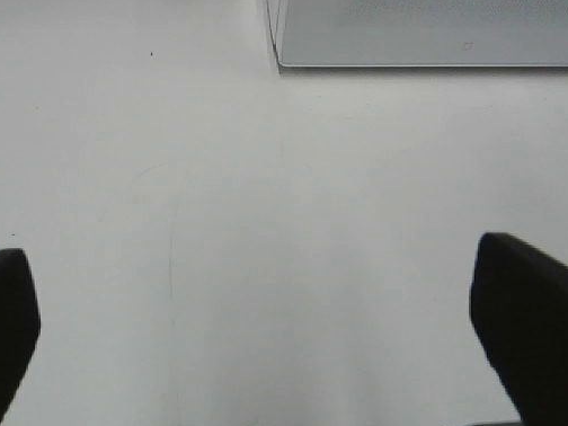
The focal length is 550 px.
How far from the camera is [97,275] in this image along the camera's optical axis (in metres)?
0.366

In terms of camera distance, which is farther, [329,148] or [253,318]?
[329,148]

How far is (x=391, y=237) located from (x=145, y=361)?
19.0cm

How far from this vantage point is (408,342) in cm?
35.8

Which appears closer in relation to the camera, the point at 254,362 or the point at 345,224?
the point at 254,362

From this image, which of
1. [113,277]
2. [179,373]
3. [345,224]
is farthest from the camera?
[345,224]

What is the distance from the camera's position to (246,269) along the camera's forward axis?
1.249 ft

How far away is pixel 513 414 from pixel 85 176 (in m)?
0.329

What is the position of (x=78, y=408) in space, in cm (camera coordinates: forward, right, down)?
(31.2, -11.4, 10.8)

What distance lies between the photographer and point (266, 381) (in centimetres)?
33.2

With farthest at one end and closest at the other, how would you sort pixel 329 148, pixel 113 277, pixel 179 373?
pixel 329 148, pixel 113 277, pixel 179 373

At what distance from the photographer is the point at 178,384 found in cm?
32.6

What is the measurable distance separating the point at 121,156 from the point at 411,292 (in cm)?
24.3

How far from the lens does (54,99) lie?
1.549ft

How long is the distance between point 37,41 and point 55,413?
0.367 m

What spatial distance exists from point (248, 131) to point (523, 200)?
22.3cm

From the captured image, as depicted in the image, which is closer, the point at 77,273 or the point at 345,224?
the point at 77,273

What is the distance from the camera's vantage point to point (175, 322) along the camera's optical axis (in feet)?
1.150

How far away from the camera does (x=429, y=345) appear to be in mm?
358

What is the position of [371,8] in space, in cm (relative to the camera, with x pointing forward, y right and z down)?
(46.2, 7.3, -17.1)

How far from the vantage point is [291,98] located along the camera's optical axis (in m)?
0.501

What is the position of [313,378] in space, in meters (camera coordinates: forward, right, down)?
(0.337, 0.017, 0.097)

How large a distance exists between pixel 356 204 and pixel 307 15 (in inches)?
6.50
